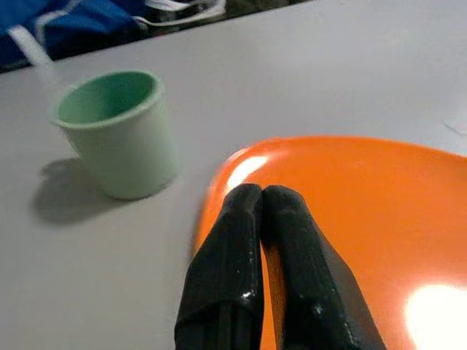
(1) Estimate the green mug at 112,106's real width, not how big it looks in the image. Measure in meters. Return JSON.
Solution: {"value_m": 0.072}
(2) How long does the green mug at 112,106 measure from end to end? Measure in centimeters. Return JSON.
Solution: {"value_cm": 10.5}
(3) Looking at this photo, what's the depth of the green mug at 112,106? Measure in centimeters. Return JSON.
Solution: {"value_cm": 25.6}
